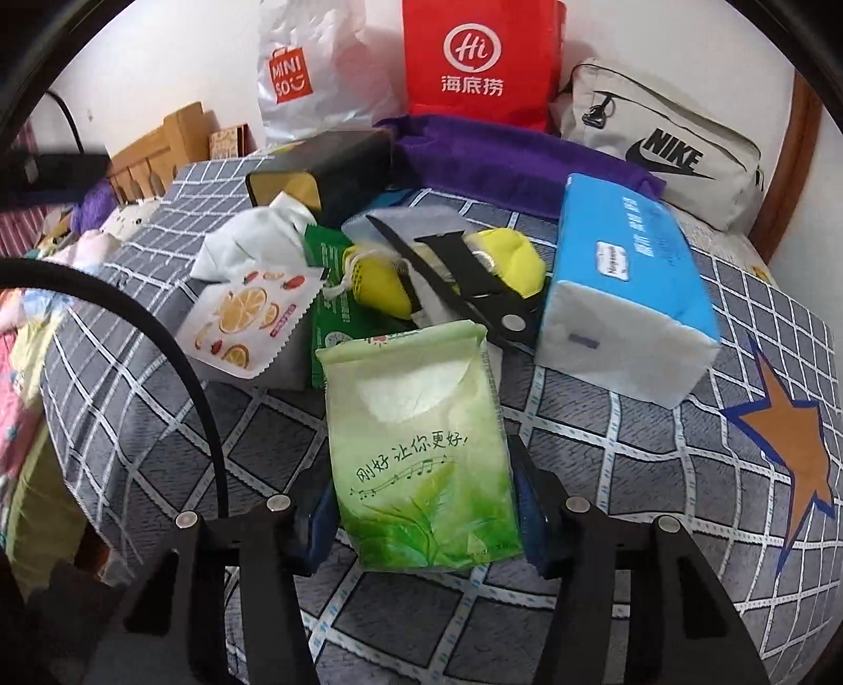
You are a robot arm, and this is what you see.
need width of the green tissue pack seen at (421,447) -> 0.050 m.
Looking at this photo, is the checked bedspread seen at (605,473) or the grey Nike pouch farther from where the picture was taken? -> The grey Nike pouch.
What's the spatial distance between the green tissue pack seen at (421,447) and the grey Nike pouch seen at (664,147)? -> 0.482 m.
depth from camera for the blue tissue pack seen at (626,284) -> 0.114 m.
